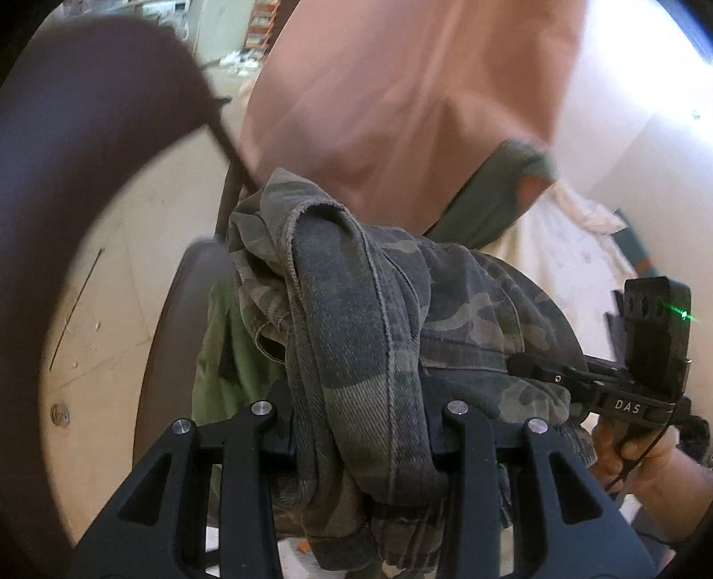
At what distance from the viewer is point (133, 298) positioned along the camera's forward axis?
0.619 metres

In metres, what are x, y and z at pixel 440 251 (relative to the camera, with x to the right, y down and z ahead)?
(0.053, -0.023, 0.172)

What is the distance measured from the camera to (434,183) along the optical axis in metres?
0.409

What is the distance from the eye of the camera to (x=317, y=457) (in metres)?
0.065

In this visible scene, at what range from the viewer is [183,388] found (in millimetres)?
259

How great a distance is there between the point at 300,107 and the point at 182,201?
0.791 metres

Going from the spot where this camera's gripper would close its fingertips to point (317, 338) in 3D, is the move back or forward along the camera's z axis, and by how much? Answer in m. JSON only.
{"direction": "back", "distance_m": 0.057}

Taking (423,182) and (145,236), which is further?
(145,236)

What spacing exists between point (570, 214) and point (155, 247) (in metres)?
1.591

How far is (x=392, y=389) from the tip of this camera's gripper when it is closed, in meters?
0.061

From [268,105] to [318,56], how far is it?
99 millimetres

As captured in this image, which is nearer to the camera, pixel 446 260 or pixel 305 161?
pixel 446 260

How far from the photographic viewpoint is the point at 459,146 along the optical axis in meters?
0.358

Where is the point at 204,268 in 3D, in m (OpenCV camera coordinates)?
(-0.218, -0.025, 0.346)

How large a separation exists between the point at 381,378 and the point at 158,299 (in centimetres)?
83.3

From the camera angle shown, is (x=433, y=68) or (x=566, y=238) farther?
(x=566, y=238)

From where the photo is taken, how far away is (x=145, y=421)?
0.742ft

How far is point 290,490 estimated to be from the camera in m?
0.060

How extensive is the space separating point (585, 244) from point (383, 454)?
3.856 ft

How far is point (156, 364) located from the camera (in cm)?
26.8

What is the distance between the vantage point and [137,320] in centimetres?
59.7

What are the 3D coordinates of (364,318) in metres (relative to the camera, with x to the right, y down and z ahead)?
(0.002, 0.009, 0.078)

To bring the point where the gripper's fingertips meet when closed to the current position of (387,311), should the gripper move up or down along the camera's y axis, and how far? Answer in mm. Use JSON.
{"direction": "up", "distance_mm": 27}

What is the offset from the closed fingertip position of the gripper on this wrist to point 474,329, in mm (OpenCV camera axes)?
(66, -10, 15)

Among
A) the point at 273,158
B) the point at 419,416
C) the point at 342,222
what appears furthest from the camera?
the point at 273,158

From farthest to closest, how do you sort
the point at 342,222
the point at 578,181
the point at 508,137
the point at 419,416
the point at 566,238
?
the point at 578,181, the point at 566,238, the point at 508,137, the point at 342,222, the point at 419,416
